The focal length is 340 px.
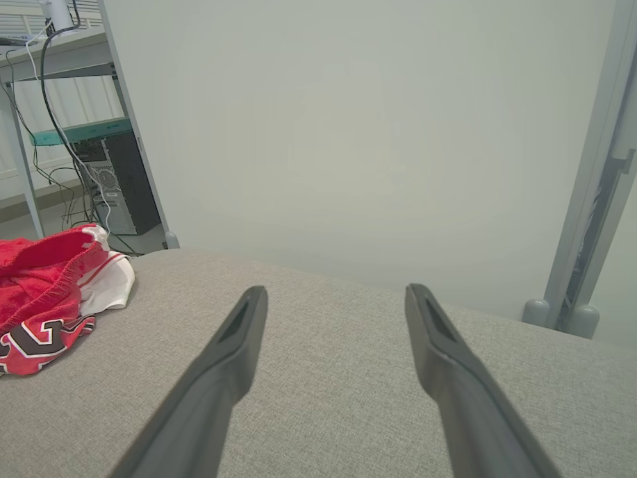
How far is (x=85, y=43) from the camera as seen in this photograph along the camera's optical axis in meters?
0.91

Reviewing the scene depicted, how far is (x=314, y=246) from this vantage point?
2.581 feet

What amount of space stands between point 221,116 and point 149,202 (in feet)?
3.86

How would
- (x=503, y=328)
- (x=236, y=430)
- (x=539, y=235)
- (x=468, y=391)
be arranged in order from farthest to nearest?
1. (x=539, y=235)
2. (x=503, y=328)
3. (x=236, y=430)
4. (x=468, y=391)

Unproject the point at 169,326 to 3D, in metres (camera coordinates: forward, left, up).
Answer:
(0.372, 0.163, -0.096)

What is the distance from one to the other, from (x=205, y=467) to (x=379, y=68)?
0.63 m

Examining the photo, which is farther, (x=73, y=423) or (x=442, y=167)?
(x=442, y=167)

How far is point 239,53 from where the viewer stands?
697 millimetres

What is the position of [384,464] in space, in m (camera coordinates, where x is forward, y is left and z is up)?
(0.210, -0.043, -0.147)

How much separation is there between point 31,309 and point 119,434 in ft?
0.61

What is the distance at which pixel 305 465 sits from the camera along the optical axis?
0.705 ft

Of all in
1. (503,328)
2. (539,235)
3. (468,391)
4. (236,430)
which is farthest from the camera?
(539,235)

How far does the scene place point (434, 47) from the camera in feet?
1.74

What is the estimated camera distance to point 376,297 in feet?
1.39

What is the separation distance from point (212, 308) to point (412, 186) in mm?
409

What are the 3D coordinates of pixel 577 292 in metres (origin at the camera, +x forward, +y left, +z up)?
(0.554, -0.441, -0.091)

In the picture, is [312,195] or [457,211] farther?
[312,195]

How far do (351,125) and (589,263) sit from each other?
465mm

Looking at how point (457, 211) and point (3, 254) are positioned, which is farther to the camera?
point (457, 211)

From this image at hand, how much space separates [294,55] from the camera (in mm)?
645

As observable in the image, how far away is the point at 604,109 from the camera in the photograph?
454 millimetres

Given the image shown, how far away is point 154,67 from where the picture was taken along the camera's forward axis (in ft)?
2.66

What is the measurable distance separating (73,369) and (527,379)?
1.350 ft
